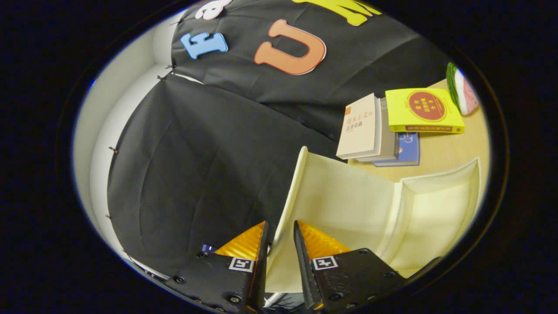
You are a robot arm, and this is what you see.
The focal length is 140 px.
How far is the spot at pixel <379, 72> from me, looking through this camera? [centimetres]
About 37.3 centimetres from the camera.
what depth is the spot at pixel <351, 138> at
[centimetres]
46.7 centimetres.
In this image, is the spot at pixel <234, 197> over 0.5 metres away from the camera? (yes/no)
Yes.
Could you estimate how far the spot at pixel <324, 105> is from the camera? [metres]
That's 0.702 metres.
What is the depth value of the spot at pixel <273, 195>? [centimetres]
79.0 centimetres.
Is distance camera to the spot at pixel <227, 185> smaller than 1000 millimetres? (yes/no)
Yes.
